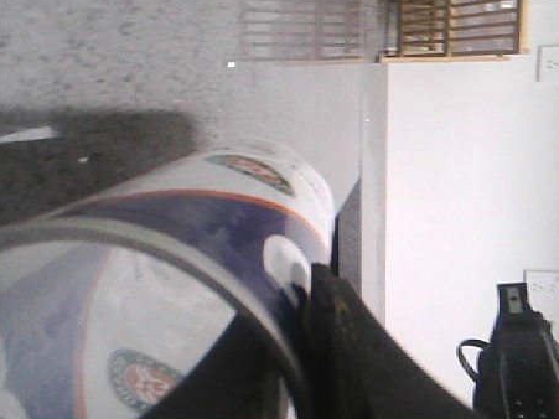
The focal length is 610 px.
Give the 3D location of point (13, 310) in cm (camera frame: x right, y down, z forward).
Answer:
(-6.3, 2.4, 14.8)

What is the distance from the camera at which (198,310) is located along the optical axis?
0.622 feet

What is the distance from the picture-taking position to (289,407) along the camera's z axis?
0.10 meters

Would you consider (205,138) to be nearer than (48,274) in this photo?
No

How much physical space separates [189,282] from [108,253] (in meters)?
0.03

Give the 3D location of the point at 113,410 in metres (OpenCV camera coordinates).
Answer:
(-0.045, 0.054, 0.169)

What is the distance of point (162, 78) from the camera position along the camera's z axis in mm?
254

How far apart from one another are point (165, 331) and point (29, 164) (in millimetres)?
63

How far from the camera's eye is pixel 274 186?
18.4 centimetres

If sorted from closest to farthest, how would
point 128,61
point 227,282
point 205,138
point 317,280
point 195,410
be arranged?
point 195,410 → point 227,282 → point 317,280 → point 128,61 → point 205,138

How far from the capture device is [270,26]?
0.40 meters

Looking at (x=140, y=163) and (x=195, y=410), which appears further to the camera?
(x=140, y=163)

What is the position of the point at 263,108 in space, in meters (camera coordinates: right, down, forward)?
(-0.010, -0.065, 0.391)

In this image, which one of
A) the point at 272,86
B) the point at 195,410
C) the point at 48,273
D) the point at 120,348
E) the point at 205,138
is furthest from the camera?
the point at 272,86

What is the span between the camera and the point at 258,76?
37.9 centimetres

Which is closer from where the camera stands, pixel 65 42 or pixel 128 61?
pixel 65 42

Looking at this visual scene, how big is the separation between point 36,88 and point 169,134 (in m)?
0.09

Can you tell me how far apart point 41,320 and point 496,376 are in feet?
0.88

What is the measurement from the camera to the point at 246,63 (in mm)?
354

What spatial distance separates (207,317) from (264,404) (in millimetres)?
109

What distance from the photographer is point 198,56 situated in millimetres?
288

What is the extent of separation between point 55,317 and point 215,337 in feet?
0.16

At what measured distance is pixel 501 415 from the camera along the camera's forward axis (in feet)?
1.12
